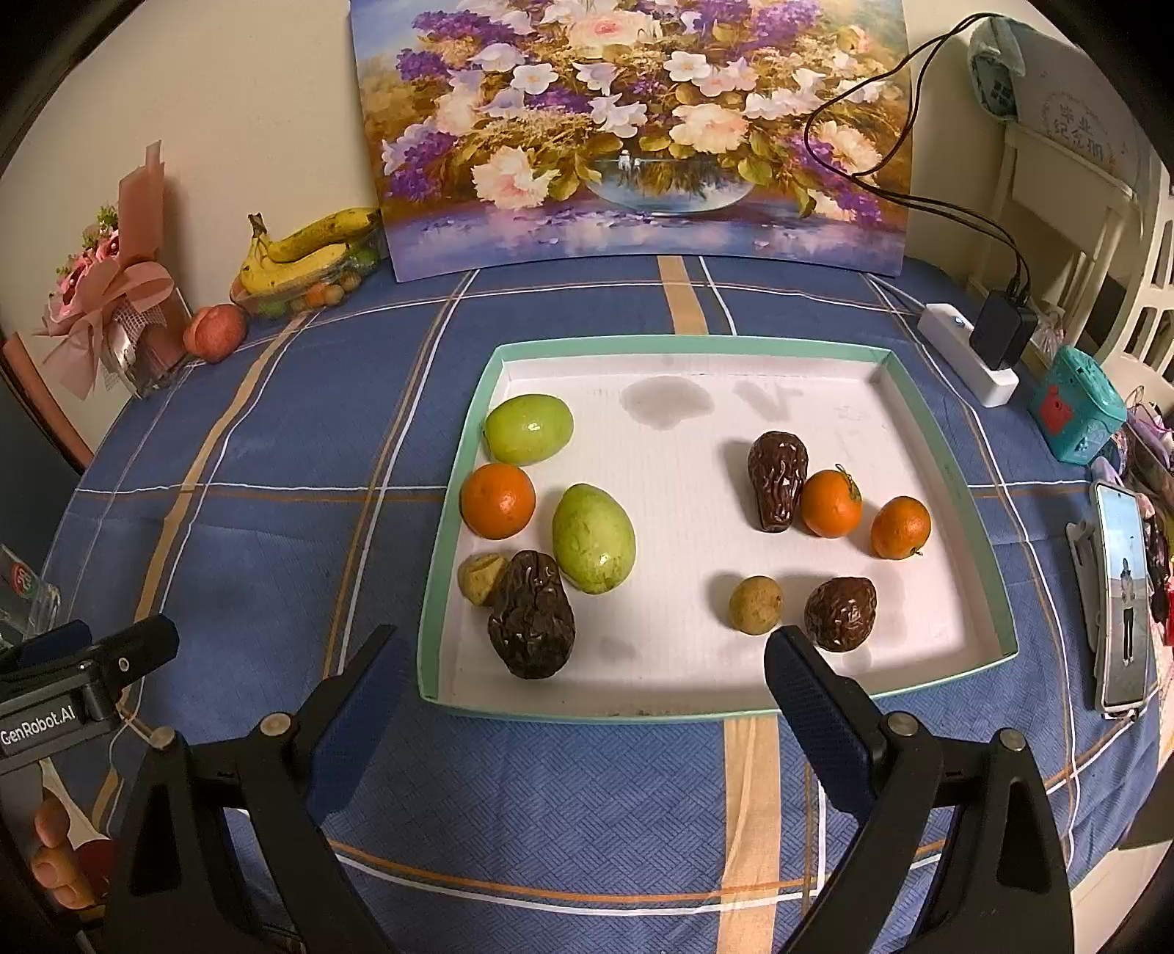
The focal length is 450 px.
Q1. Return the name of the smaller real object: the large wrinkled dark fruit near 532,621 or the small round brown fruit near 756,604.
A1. small round brown fruit

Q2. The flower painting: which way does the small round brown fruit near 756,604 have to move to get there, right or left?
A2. left

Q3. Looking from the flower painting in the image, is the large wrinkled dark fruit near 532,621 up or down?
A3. down

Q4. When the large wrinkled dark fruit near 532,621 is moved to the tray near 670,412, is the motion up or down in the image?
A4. up

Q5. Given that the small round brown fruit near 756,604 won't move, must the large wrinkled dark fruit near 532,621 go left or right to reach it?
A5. right

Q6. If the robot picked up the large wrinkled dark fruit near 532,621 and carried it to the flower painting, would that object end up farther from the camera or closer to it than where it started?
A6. farther

